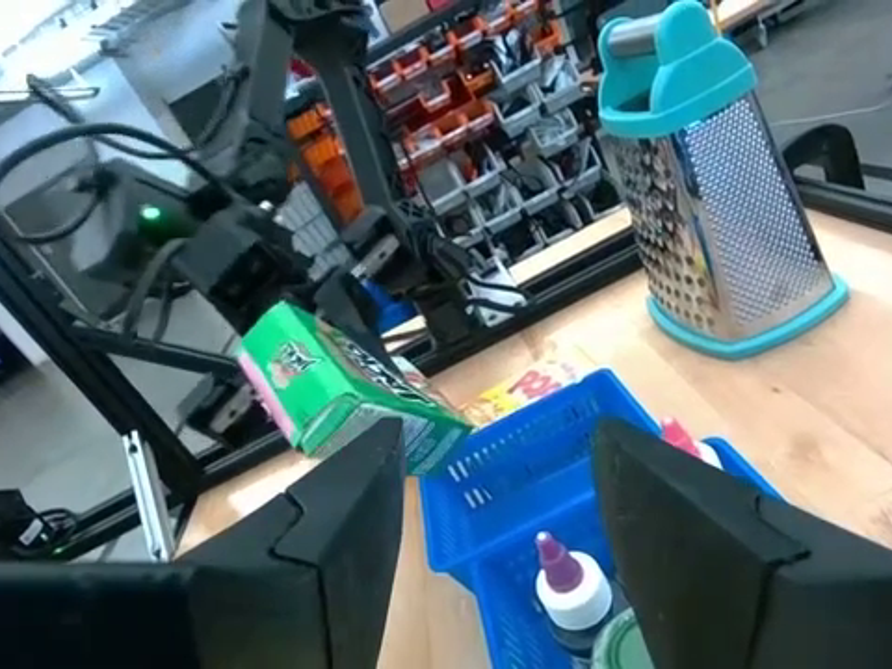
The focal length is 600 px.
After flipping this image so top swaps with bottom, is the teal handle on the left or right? right
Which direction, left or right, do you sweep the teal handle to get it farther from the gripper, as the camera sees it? right
